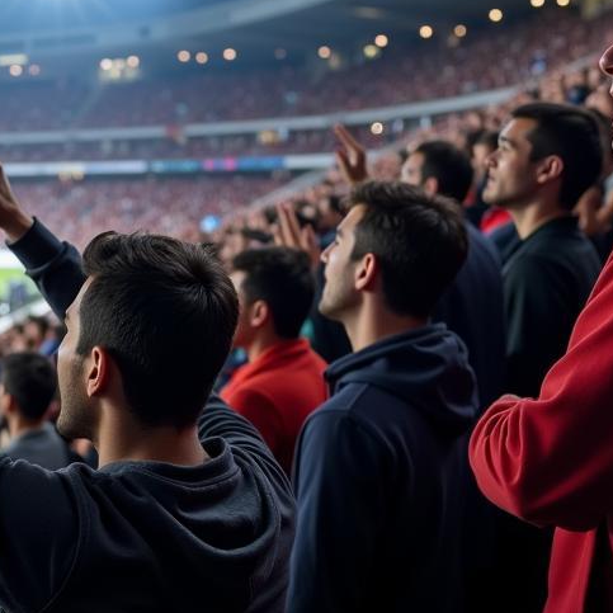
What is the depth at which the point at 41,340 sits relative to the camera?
11.3m

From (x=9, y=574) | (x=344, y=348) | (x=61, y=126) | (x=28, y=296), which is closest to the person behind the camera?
(x=9, y=574)

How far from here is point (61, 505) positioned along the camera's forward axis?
1396 millimetres

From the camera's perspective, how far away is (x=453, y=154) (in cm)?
470

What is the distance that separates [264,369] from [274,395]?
212 mm

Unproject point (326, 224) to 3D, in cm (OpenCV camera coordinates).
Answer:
(16, -69, 711)

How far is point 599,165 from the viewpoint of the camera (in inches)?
149

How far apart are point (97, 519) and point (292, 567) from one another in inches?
41.7

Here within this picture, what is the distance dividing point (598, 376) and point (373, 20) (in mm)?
38159

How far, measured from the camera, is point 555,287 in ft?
11.4

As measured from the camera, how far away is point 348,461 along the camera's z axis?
7.62ft

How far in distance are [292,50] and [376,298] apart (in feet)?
147

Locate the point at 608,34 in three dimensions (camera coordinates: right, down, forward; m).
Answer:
(9.37, -8.48, 26.77)

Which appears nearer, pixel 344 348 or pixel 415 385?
pixel 415 385

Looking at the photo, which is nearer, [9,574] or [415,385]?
[9,574]

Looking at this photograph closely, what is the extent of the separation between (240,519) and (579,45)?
30.5 m

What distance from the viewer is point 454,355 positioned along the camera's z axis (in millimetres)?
2571

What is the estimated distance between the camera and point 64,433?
1.73 meters

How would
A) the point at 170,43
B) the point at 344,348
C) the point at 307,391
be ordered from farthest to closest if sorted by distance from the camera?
the point at 170,43, the point at 344,348, the point at 307,391

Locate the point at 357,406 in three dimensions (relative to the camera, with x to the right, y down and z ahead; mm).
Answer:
(129, 258, 2359)

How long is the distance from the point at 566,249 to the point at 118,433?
2.39 metres

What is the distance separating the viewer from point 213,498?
5.35ft

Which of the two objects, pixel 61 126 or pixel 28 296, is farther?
pixel 61 126
